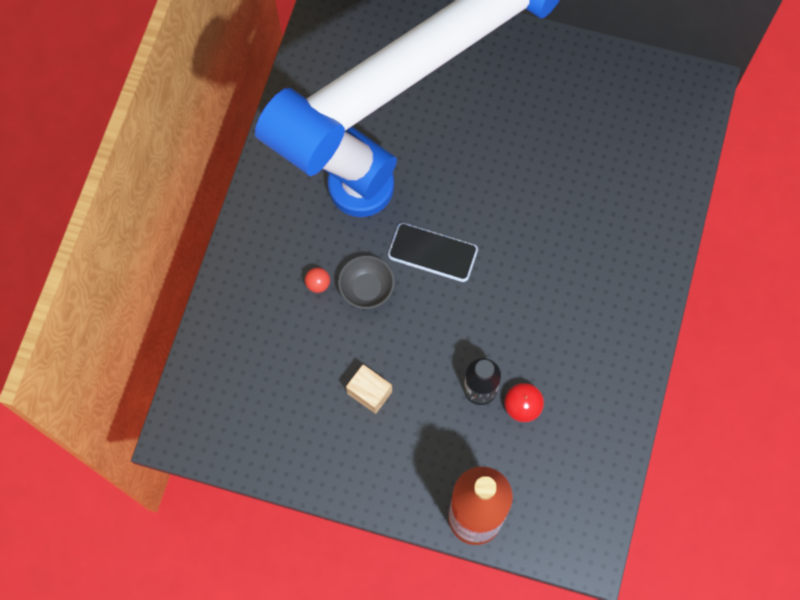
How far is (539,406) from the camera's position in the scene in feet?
6.784

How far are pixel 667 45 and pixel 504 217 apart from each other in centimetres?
45.6

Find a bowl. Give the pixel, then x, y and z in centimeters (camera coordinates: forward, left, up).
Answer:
[366, 282], at (218.5, 5.9, 3.1)

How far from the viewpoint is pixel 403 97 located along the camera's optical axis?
7.542 feet

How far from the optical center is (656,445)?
283.1cm

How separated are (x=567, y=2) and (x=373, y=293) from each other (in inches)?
25.30

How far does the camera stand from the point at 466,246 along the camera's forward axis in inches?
86.58

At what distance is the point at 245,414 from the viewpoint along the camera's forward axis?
2.119 metres

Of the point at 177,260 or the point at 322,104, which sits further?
the point at 177,260

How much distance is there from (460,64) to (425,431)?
696 millimetres

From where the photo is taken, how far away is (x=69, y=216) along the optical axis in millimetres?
3018

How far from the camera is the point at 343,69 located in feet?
7.605

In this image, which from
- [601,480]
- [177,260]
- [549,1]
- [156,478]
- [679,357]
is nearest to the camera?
[549,1]

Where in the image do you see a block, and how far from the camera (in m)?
[369, 389], 2.078 m

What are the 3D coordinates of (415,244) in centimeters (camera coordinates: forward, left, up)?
(220.1, -2.7, 9.8)

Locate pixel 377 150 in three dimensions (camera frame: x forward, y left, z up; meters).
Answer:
(2.110, 0.038, 0.253)

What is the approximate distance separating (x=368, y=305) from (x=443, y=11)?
537 mm

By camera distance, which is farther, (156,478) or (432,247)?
(156,478)

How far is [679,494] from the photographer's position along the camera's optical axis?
2797 millimetres
